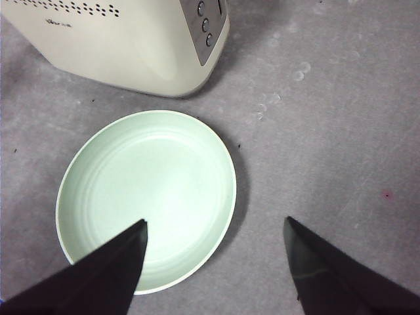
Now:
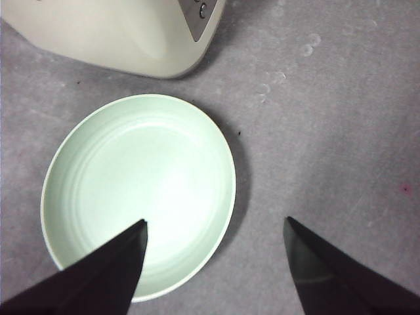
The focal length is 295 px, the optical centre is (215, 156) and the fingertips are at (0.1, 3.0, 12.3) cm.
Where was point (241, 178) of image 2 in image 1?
[241, 185]
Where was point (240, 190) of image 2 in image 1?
[240, 196]
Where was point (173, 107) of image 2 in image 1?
[180, 121]
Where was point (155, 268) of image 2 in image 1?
[158, 266]
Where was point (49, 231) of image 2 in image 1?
[63, 232]
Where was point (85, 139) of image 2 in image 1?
[99, 149]
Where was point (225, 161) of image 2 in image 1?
[226, 169]
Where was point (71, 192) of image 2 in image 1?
[83, 197]
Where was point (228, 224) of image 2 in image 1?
[228, 225]
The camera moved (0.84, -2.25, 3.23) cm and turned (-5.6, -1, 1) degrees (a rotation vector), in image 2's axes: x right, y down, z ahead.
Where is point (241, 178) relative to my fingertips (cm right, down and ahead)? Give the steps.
In image 1: (241, 185)
Lens distortion: small
Corrected for the turn = (241, 185) rotated by (5.6, 1, -1) degrees = (246, 156)
Parallax in y = 156 - 178 = -22 px
Pixels from centre = 156 - 156 = 0 px
Depth = (focal length · move down - pixels from centre · move ahead) / parallax = (295 · (-2.25) - 0 · 3.23) / (-22) = (-663.75 - 0) / (-22) = -663.75 / (-22) = 30.2 cm
Right of the camera = (x - centre x) · depth / focal length = (241 - 215) · 30.2 / 295 = 2.7 cm
Down from the camera = (y - centre y) · depth / focal length = (178 - 156) · 30.2 / 295 = 2.3 cm
Offset = (right, down, depth) - fingertips = (2.7, 2.3, 30.2) - (0.1, 3.0, 12.3) = (2.6, -0.7, 17.9) cm
Between the fingers? no
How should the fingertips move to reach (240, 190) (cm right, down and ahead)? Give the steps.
In image 1: (240, 196)
Lens distortion: small
Corrected for the turn = (240, 196) rotated by (5.6, 1, -1) degrees = (245, 166)
Parallax in y = 166 - 190 = -24 px
Pixels from centre = 166 - 156 = 10 px
Depth = (focal length · move down - pixels from centre · move ahead) / parallax = (295 · (-2.25) - 10 · 3.23) / (-24) = (-663.75 - 32.3) / (-24) = -696.05 / (-24) = 29.0 cm
Right of the camera = (x - centre x) · depth / focal length = (240 - 215) · 29.0 / 295 = 2.5 cm
Down from the camera = (y - centre y) · depth / focal length = (190 - 156) · 29.0 / 295 = 3.3 cm
Offset = (right, down, depth) - fingertips = (2.5, 3.3, 29.0) - (0.1, 3.0, 12.3) = (2.4, 0.3, 16.7) cm
Between the fingers? no
